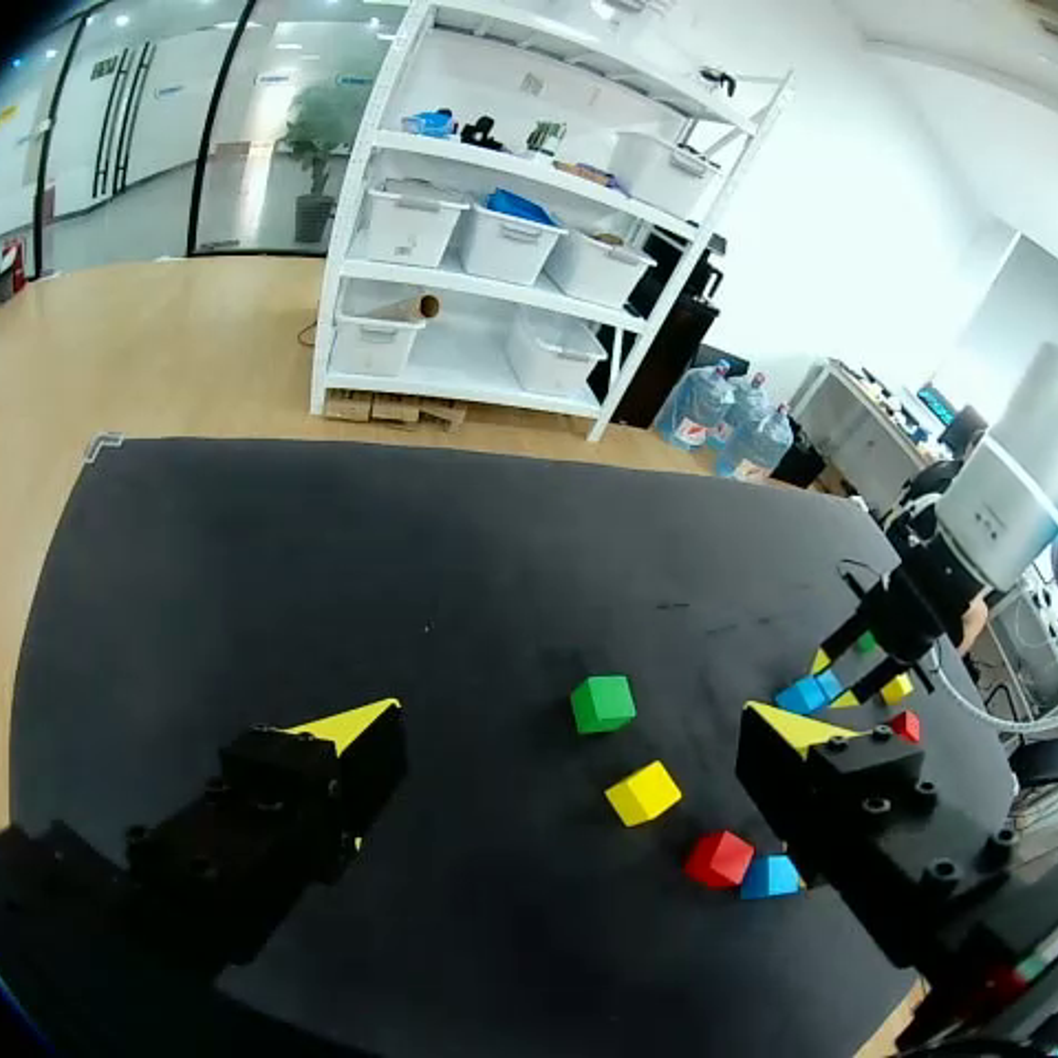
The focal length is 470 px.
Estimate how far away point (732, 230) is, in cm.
174.5
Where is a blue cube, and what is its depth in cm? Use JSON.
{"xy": [772, 876], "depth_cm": 23.1}
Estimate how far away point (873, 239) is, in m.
1.821
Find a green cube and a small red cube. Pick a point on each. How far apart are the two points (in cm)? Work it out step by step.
Green cube: pixel (605, 706), depth ≈ 28.4 cm
Small red cube: pixel (717, 865), depth ≈ 22.9 cm
Offset in the image plane ≈ 12.1 cm
Depth offset = 28.4 - 22.9 = 5.5 cm
Distance = √(offset in the image plane² + depth offset²) = √(12.1² + 5.5²) = 13.3 cm
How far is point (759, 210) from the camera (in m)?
1.674
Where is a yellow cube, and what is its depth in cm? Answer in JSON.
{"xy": [644, 794], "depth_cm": 24.9}
